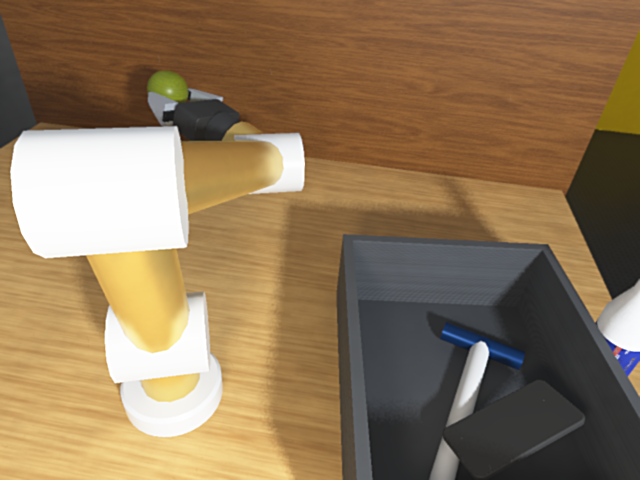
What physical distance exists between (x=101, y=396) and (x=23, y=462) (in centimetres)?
10.1

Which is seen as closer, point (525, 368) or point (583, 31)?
point (525, 368)

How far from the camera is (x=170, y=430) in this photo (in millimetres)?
544

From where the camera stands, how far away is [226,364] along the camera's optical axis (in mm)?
639

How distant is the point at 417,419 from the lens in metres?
0.588

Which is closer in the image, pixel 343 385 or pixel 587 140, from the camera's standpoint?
pixel 343 385

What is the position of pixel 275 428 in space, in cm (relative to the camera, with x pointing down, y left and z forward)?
(22.6, 5.3, 57.1)

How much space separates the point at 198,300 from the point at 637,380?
0.602m

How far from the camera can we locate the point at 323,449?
55.4 cm

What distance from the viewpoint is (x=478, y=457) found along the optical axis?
510mm

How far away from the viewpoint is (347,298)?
581 mm

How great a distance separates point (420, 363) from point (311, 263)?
25.4 centimetres

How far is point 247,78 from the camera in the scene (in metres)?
1.016

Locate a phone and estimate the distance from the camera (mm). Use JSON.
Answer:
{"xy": [511, 429], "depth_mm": 529}

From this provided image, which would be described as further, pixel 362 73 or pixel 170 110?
pixel 362 73

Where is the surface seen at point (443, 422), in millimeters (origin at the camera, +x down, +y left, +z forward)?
(225, -152, 587)

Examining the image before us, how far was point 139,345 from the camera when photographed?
1.559ft

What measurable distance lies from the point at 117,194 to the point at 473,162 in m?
0.890
